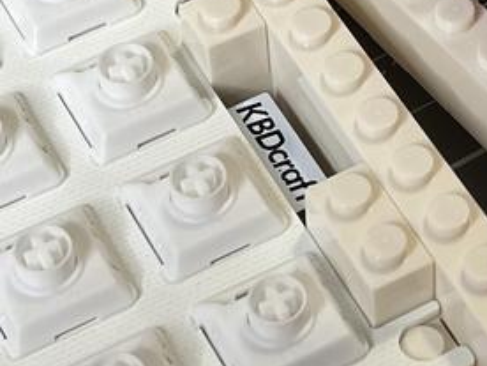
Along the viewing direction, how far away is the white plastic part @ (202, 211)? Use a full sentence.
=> The camera sees the white plastic part @ (202, 211) at a depth of 27.3 cm.
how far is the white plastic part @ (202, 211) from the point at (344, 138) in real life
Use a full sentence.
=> The straight-line distance between the point at (344, 138) and the white plastic part @ (202, 211) is 1.8 cm.
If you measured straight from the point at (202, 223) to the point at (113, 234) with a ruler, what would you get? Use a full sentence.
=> The real-world distance between the point at (202, 223) and the point at (113, 234) is approximately 1.0 cm.
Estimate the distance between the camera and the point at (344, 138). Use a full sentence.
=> The camera's distance to the point at (344, 138) comes out to 27.8 cm.
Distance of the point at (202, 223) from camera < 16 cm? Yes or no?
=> no
